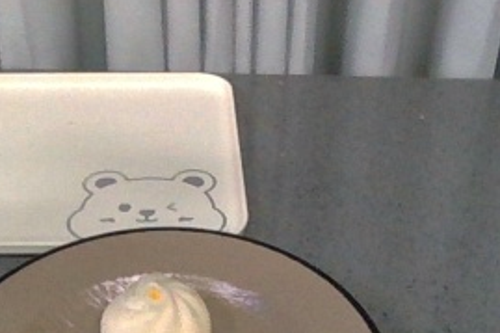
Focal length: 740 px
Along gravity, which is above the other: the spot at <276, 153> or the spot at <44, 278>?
the spot at <44, 278>
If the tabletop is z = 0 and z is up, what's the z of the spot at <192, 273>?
around 3.1 centimeters
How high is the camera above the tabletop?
around 30.5 centimeters
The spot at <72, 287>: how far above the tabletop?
around 3.5 centimeters
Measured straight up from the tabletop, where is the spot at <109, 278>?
around 3.4 centimeters
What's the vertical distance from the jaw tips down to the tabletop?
around 23.7 centimeters
